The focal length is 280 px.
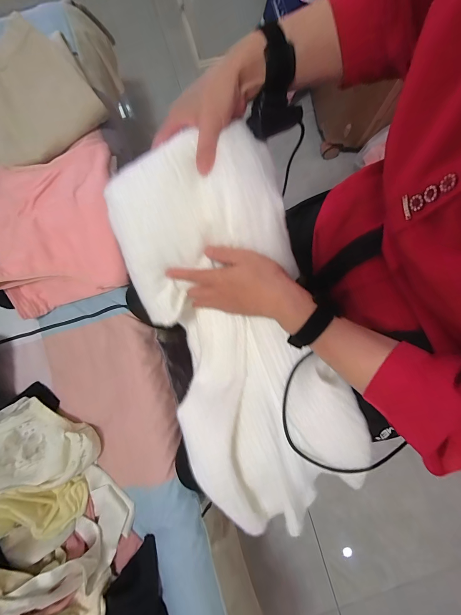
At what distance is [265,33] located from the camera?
30.1cm

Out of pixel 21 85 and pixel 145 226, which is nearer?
pixel 145 226

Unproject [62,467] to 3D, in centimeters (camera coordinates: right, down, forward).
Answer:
(-28.9, 27.6, 48.8)

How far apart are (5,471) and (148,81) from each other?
137.5 cm

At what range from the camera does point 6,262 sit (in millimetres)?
525

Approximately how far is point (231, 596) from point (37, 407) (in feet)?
1.552

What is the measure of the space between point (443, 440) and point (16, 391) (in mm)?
679

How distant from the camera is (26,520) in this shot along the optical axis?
17.71 inches

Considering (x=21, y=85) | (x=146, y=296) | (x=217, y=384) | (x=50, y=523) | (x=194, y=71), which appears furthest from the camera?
(x=194, y=71)

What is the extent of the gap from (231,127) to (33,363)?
561 millimetres

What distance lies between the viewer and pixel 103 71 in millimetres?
719

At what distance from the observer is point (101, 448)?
0.512m

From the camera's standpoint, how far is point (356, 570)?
83.9cm

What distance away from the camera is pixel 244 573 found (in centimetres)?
52.4

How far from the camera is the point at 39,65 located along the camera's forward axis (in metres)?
0.588

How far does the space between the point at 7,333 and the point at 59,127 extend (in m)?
0.449

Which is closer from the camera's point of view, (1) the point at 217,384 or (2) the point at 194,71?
(1) the point at 217,384

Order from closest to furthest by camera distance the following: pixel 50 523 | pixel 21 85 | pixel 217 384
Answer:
1. pixel 217 384
2. pixel 50 523
3. pixel 21 85

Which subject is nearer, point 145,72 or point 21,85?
point 21,85

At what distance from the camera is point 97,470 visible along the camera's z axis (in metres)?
0.528

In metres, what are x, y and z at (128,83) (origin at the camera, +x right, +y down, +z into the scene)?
(-0.395, -0.869, 1.102)

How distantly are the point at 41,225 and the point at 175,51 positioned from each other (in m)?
1.166

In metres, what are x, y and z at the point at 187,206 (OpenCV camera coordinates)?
(-0.049, -0.115, 0.326)
